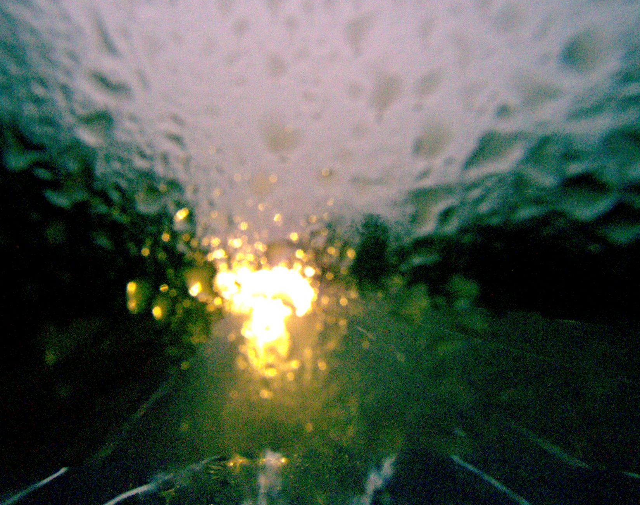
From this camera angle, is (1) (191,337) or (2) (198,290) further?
(2) (198,290)

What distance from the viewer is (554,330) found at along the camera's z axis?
958cm

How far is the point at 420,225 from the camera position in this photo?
165ft

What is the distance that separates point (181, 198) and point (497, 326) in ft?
188

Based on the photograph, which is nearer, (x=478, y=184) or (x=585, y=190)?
(x=585, y=190)

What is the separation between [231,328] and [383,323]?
15.3ft

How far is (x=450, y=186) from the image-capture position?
140ft

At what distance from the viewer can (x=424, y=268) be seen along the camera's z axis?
30628 mm

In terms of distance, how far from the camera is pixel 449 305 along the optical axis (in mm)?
15943

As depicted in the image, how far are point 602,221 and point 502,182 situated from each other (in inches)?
852

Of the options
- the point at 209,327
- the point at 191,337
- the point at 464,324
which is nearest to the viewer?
the point at 191,337

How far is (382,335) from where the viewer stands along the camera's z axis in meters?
9.05

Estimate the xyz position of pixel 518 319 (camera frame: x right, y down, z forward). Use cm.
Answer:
(589, 205, 1140)

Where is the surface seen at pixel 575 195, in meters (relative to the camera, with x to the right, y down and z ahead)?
(11.99, -2.61, 18.83)

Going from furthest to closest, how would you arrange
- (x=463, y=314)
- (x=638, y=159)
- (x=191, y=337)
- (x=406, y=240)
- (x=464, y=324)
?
1. (x=406, y=240)
2. (x=638, y=159)
3. (x=463, y=314)
4. (x=464, y=324)
5. (x=191, y=337)

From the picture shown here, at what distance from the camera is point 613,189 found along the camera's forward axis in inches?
664

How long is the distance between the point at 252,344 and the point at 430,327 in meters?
5.17

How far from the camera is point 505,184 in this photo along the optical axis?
133ft

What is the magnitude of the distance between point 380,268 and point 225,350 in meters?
32.3

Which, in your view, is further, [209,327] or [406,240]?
[406,240]

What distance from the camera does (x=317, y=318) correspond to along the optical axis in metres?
12.1

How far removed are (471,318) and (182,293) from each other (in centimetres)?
1805

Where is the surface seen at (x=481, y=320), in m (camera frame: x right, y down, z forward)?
(4.82, 2.11, 11.36)
